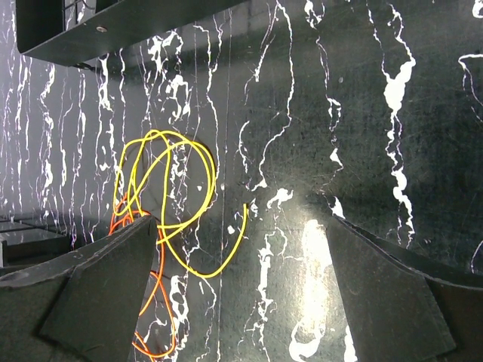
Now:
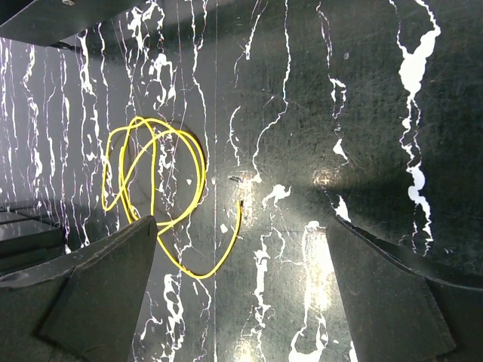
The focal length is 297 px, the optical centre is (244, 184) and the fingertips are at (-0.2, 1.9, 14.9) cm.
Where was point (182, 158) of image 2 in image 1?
[193, 167]
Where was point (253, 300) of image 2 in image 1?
[257, 295]
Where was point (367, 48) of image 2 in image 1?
[358, 74]
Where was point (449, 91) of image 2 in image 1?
[423, 109]
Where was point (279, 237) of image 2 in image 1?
[282, 235]
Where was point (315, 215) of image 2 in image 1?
[315, 214]
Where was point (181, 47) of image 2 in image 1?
[197, 69]
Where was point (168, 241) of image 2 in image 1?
[177, 244]
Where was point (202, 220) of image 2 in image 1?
[210, 223]
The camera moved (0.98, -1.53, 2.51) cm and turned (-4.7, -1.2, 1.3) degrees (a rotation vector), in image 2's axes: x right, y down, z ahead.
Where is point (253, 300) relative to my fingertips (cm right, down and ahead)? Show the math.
In image 1: (257, 295)
Lens distortion: small
Corrected for the turn = (257, 295) rotated by (4.7, 1.2, -1.3) degrees = (265, 268)
Disparity in y = 268 - 300 = -32 px
Pixels from centre = 268 - 184 = 84 px
Depth = (focal length * move down - pixels from centre * move ahead) / disparity = (297 * (-1.53) - 84 * 2.51) / (-32) = (-454.41 - 210.84) / (-32) = -665.25 / (-32) = 20.8 cm
Right of the camera = (x - centre x) * depth / focal length = (253 - 244) * 20.8 / 297 = 0.6 cm
Down from the camera = (y - centre y) * depth / focal length = (300 - 184) * 20.8 / 297 = 8.1 cm
From the fingertips = (right, down, depth) - fingertips = (0.6, 8.1, 20.8) - (-0.2, 1.9, 14.9) = (0.8, 6.2, 5.9) cm
Would closing now pinch that exact spot? no
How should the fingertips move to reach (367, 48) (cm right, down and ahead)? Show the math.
In image 1: (358, 74)
Lens distortion: small
Corrected for the turn = (358, 74) rotated by (4.7, 1.2, -1.3) degrees = (366, 41)
Disparity in y = 41 - 48 = -7 px, too small to triangulate
Depth ≈ 14.8 cm
Right of the camera = (x - centre x) * depth / focal length = (367 - 244) * 14.8 / 297 = 6.1 cm
Down from the camera = (y - centre y) * depth / focal length = (48 - 184) * 14.8 / 297 = -6.8 cm
From the fingertips = (right, down, depth) - fingertips = (6.1, -6.8, 14.8) - (-0.2, 1.9, 14.9) = (6.3, -8.7, -0.1) cm
Would closing now pinch that exact spot? no
